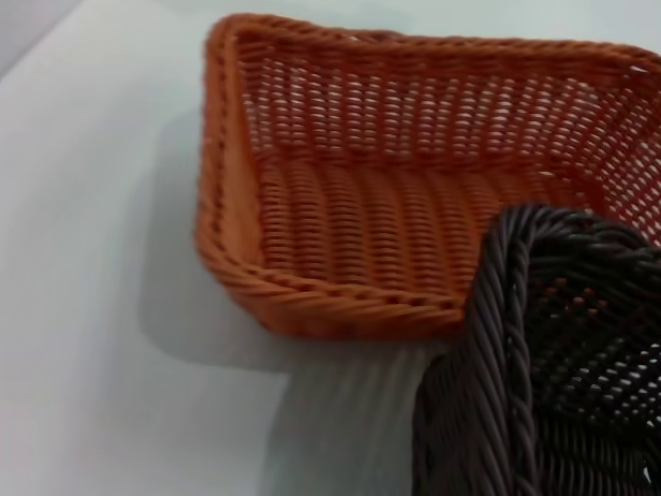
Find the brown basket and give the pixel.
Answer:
(499, 344)

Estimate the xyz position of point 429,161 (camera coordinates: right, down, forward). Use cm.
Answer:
(7.7, -6.7, 51.0)

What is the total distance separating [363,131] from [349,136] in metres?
0.01

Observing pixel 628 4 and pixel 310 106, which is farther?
pixel 628 4

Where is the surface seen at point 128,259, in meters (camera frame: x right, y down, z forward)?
(-0.131, 0.007, 0.422)

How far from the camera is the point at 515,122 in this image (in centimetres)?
50.2

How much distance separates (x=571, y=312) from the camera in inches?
13.68

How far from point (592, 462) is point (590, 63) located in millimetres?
277

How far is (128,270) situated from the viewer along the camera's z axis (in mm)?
416

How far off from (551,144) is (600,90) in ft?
0.17

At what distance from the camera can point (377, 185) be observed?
48.8 cm

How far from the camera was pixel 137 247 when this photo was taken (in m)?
0.43

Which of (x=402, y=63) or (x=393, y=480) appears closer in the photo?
(x=393, y=480)

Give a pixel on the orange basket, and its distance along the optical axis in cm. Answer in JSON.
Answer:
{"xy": [358, 203], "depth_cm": 47.2}

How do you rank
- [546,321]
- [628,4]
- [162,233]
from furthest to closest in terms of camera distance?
[628,4] > [162,233] > [546,321]

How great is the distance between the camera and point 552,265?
0.33m

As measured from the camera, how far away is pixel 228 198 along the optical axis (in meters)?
0.36

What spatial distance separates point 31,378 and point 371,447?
0.19 metres

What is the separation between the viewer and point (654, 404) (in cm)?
36.6
